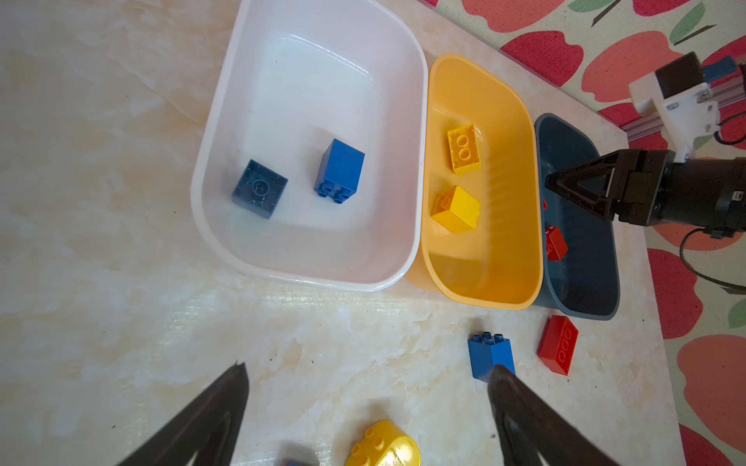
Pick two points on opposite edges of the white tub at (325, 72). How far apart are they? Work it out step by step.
Actual size ~ 16.9 cm
Endpoints: (203, 136), (423, 148)
Apparent size = sqrt((423 - 203)**2 + (148 - 136)**2) = 220 px
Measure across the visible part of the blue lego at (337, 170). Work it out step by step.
Actual size ~ 3.6 cm
Endpoints: (320, 165), (359, 178)
Apparent size = sqrt((359 - 320)**2 + (178 - 165)**2) = 41 px
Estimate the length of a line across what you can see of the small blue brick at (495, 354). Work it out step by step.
Actual size ~ 4.5 cm
Endpoints: (470, 359), (512, 352)
Apparent size = sqrt((512 - 470)**2 + (359 - 352)**2) = 43 px
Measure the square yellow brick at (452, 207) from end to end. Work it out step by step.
Actual size ~ 5.3 cm
Endpoints: (437, 195), (476, 225)
Apparent size = sqrt((476 - 437)**2 + (225 - 195)**2) = 49 px
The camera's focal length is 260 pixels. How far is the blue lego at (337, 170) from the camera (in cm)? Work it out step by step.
Depth = focal length * actual size / apparent size = 260 * 3.6 / 41 = 22.8 cm
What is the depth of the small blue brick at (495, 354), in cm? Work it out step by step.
Depth = focal length * actual size / apparent size = 260 * 4.5 / 43 = 27.2 cm
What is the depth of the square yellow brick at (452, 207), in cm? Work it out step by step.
Depth = focal length * actual size / apparent size = 260 * 5.3 / 49 = 28.1 cm
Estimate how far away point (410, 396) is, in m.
0.260
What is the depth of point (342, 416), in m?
0.228
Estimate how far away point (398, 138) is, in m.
0.270
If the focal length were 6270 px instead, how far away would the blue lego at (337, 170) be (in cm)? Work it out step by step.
Depth = focal length * actual size / apparent size = 6270 * 3.6 / 41 = 550.5 cm
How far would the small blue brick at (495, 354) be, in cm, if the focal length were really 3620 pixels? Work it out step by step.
Depth = focal length * actual size / apparent size = 3620 * 4.5 / 43 = 378.8 cm
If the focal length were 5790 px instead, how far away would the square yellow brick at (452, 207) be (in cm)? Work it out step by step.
Depth = focal length * actual size / apparent size = 5790 * 5.3 / 49 = 626.3 cm
